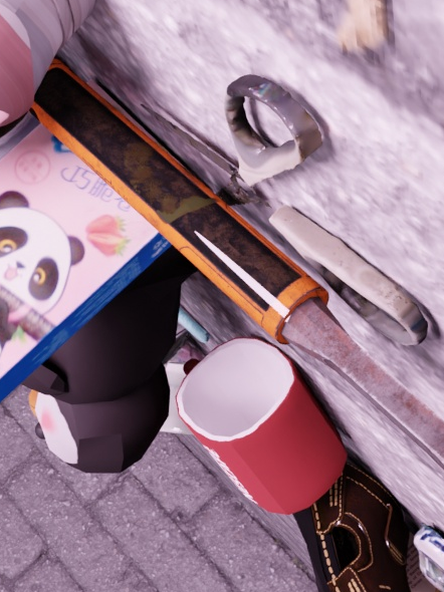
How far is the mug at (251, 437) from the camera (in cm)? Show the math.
Opposite edges: (207, 354), (325, 494)
Actual size ≈ 13.0 cm
Size in the image = √((325 − 207)² + (494 − 354)²) = 183 px
Focal length ≈ 920 px
Depth = focal length × actual size ÷ size in the image = 920 × 13.0 ÷ 183 = 65.4 cm
